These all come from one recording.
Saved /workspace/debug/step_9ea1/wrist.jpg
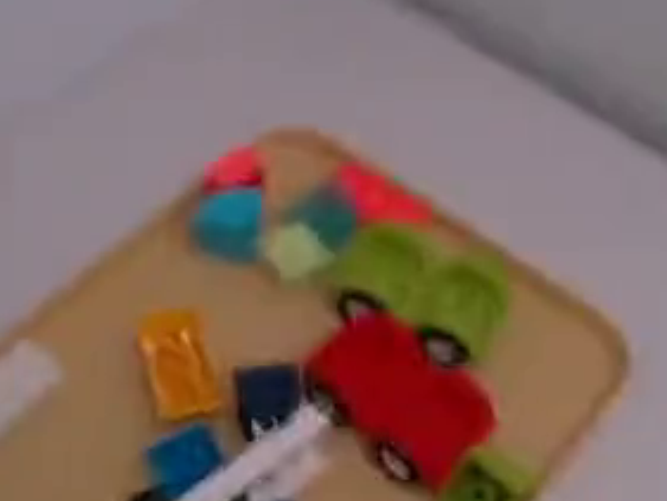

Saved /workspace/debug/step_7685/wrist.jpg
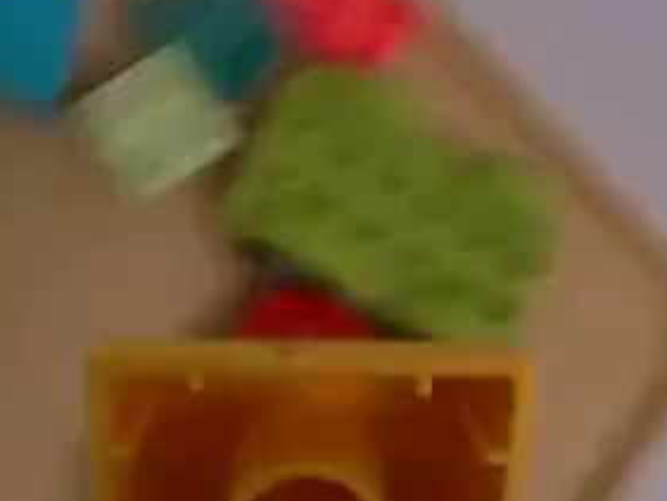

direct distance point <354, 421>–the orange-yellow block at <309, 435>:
0.2 in
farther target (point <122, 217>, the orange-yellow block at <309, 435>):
point <122, 217>
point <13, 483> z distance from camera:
9.3 in
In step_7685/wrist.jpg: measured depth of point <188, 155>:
9.5 in
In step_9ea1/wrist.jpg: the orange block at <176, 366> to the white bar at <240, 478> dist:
3.2 in
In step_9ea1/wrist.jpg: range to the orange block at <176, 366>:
18.4 in
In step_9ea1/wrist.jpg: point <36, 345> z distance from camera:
19.3 in
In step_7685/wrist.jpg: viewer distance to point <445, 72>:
11.3 in
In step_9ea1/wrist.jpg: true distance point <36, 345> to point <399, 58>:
13.2 in
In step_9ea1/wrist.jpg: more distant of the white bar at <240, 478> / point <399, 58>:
point <399, 58>
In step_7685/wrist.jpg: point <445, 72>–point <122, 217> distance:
4.2 in
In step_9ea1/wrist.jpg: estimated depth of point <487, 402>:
18.4 in
